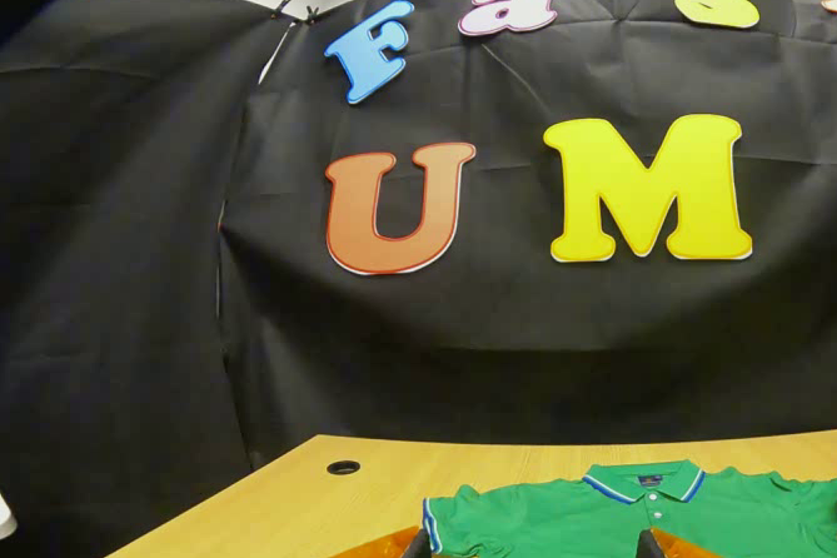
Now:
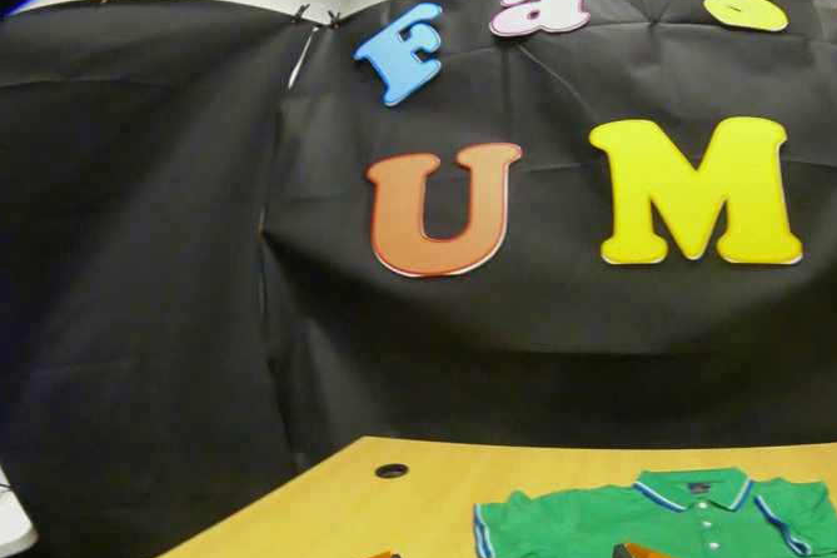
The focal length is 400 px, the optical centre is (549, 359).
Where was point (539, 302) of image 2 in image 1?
[489, 298]
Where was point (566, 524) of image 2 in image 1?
[514, 517]
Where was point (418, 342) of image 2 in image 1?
[370, 339]
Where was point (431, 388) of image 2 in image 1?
[382, 385]
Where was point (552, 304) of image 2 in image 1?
[501, 300]
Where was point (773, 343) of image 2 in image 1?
[723, 338]
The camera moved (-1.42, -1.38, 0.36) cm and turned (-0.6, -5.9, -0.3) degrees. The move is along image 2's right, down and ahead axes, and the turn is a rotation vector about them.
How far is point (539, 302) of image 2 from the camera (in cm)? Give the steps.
Same point in image 1: (489, 298)
Lens distortion: too large to triangulate
Estimated depth: about 62.0 cm
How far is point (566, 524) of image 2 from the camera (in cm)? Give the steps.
Same point in image 1: (514, 517)
Lens distortion: too large to triangulate
Estimated depth: about 38.1 cm
